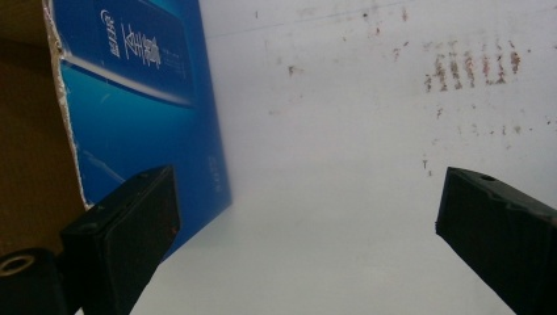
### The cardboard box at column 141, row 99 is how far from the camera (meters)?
roughly 0.159 m

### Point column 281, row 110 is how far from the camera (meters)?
roughly 0.264 m

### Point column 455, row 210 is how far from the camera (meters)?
roughly 0.082 m

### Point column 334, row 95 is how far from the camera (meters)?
roughly 0.254 m

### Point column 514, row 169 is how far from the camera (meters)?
roughly 0.240 m

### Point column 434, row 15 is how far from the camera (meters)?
roughly 0.233 m

